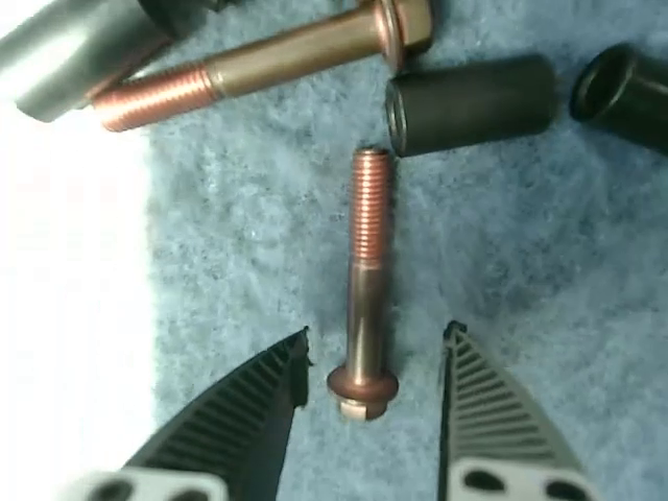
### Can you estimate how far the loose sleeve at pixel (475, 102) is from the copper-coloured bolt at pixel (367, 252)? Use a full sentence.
The Euclidean distance from the copper-coloured bolt at pixel (367, 252) to the loose sleeve at pixel (475, 102) measures 0.045 m.

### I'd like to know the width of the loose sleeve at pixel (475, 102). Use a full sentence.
The breadth of the loose sleeve at pixel (475, 102) is about 0.017 m.

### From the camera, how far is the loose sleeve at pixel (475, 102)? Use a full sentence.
Judging by eye, the loose sleeve at pixel (475, 102) is 0.100 m from the camera.

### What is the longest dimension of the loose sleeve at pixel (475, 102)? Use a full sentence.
Physically, the loose sleeve at pixel (475, 102) is about 0.036 m in length.

